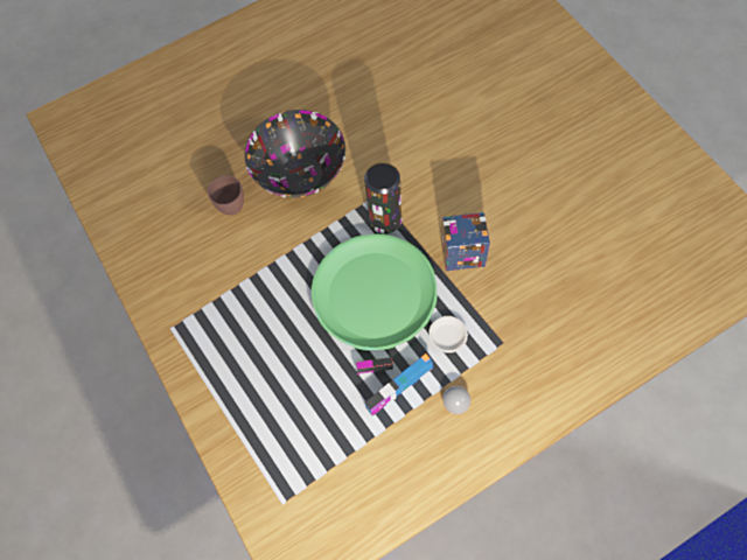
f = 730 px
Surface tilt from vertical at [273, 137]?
around 34 degrees
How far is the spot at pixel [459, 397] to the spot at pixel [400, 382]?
around 85mm
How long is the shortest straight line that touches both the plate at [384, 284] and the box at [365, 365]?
around 15mm
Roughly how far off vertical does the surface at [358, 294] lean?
around 90 degrees
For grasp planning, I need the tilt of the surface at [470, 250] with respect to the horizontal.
around 88 degrees
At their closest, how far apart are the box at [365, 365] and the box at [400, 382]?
around 20mm
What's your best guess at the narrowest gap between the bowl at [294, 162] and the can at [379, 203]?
around 60mm
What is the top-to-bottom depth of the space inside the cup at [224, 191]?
around 39mm
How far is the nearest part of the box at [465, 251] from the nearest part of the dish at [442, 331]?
around 81mm
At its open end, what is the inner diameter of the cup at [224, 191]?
around 52mm
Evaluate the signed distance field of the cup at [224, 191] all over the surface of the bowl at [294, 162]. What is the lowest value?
around 24mm
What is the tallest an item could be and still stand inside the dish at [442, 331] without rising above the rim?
around 11mm
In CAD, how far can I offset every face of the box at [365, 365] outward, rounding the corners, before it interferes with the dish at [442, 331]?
around 64mm
